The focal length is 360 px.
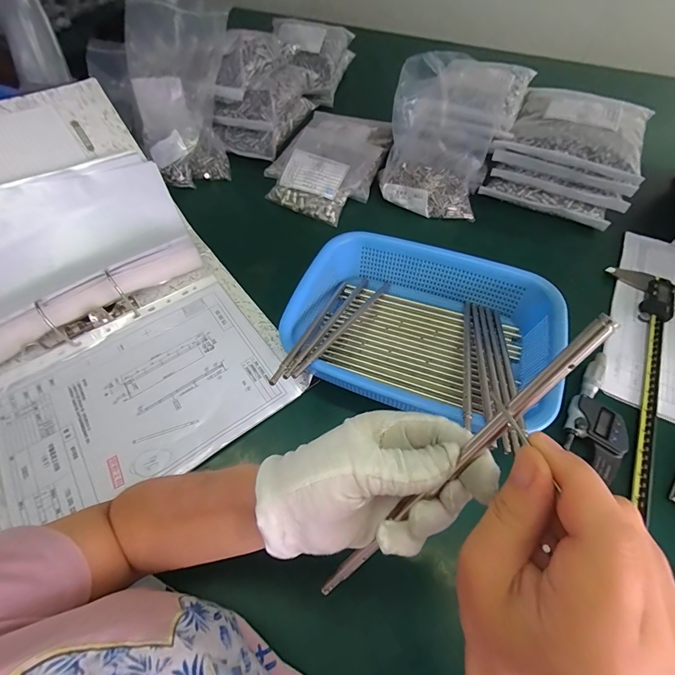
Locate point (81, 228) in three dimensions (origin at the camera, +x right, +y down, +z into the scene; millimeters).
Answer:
(-361, -154, 511)

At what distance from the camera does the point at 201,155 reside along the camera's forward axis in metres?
0.63

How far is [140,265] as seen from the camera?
1.538ft

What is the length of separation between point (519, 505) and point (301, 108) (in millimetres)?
764

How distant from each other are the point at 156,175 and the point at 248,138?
19.1cm

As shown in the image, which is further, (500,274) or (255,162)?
(255,162)

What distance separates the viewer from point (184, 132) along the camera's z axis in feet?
1.94

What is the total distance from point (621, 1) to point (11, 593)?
2146mm

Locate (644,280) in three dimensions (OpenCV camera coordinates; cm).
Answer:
(41.1, -7.6, 48.6)

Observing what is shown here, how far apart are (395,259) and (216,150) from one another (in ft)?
1.35

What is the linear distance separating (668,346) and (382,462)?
18.11 inches

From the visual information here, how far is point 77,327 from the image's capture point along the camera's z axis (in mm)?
465

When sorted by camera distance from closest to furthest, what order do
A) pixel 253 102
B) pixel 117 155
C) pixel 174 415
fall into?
1. pixel 174 415
2. pixel 117 155
3. pixel 253 102

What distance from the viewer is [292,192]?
0.59 m

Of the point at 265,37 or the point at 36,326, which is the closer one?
the point at 36,326

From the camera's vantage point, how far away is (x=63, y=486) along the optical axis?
0.36 metres

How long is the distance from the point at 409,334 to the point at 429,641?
30.0 cm

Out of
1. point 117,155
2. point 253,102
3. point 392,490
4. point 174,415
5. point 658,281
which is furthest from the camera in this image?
point 253,102

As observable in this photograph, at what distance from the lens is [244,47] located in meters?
0.59

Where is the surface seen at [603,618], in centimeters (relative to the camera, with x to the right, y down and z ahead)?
(7.8, 8.3, 10.7)

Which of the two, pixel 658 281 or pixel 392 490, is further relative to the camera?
pixel 658 281

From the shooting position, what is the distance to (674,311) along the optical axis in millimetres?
460

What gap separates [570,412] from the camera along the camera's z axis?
15.33 inches
